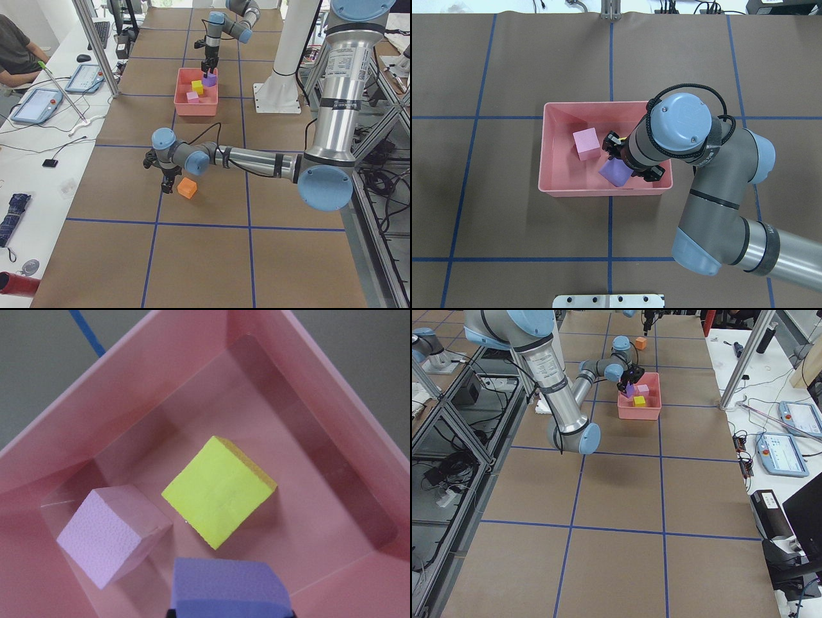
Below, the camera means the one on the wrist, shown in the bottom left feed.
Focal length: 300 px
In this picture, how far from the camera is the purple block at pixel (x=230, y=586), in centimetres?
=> 11 cm
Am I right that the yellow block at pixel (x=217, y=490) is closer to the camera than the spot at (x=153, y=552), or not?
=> yes
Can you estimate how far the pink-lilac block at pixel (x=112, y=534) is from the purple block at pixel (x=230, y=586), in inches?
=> 6 in
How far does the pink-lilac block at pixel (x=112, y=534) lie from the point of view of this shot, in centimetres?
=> 24 cm
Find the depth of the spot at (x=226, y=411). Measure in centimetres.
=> 28 cm
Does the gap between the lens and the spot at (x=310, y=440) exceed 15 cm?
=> yes
